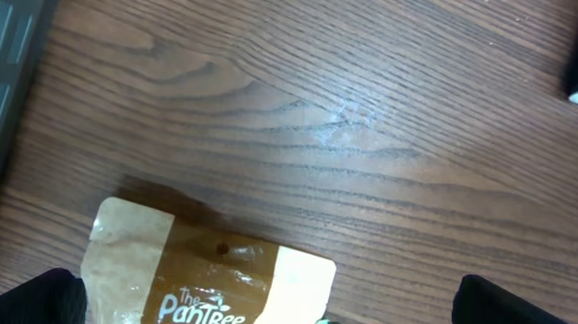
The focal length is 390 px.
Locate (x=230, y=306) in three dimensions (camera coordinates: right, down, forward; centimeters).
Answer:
(-3.5, 8.6, 23.2)

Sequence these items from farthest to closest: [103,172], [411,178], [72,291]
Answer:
1. [411,178]
2. [103,172]
3. [72,291]

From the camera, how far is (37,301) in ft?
0.26

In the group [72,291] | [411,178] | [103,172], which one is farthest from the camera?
[411,178]

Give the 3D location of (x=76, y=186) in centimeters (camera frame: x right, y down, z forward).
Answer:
(-13.6, 1.6, 24.1)

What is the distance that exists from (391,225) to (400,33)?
127 mm

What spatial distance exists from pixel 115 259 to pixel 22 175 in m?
0.09

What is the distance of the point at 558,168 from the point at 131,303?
292mm

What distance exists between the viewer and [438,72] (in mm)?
261

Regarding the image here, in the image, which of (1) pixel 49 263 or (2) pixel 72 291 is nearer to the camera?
(2) pixel 72 291

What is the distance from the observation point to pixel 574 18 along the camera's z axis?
0.27m

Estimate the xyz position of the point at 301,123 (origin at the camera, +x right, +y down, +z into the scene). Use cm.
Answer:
(0.7, -2.5, 25.4)

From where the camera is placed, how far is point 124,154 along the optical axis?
24.2 centimetres

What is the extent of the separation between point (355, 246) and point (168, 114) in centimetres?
15.1

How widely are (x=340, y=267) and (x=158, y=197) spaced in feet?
0.43

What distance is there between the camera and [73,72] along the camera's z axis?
232 mm

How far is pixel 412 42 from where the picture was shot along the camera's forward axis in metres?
0.26

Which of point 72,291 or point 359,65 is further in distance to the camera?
point 359,65

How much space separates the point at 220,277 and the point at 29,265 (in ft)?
0.42

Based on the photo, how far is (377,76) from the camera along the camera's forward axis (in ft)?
0.84

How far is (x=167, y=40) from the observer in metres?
0.24

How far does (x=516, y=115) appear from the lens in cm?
27.1

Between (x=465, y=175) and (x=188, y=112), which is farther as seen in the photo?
(x=465, y=175)
